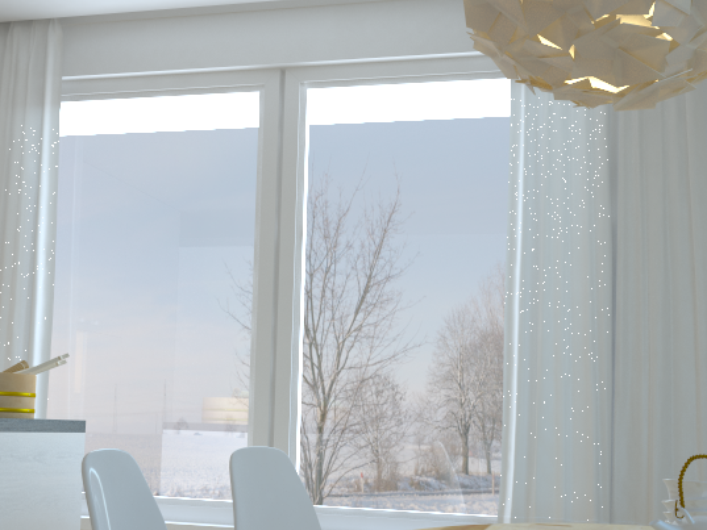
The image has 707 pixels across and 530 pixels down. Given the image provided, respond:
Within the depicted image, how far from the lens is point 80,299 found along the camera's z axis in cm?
504

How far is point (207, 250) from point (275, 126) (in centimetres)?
60

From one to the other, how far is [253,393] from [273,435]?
191 millimetres

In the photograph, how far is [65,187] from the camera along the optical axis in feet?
16.8

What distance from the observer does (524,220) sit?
14.8 ft

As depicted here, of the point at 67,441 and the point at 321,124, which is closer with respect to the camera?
the point at 67,441

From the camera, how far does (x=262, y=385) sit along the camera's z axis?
4.78m

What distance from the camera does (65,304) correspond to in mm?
5051

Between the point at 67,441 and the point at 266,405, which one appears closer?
the point at 67,441

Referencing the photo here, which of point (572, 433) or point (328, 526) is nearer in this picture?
point (572, 433)

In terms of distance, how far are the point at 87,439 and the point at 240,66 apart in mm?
1734

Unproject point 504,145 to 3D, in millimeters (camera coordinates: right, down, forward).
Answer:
(600, -479, 4743)

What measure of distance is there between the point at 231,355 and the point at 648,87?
9.69 feet

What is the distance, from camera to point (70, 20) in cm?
513

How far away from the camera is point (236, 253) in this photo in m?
4.92

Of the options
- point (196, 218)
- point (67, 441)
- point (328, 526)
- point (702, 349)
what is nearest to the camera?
point (67, 441)

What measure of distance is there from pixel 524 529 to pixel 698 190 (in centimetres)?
195

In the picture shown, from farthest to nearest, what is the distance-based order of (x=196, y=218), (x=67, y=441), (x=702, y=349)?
(x=196, y=218)
(x=702, y=349)
(x=67, y=441)

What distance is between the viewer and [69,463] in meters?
3.64

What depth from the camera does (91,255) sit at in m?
5.06

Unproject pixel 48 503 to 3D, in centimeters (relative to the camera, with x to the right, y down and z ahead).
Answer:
(-93, 73, 349)

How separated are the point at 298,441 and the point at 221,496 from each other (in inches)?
15.7

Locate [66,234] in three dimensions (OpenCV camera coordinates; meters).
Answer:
(-1.28, -0.14, 5.09)
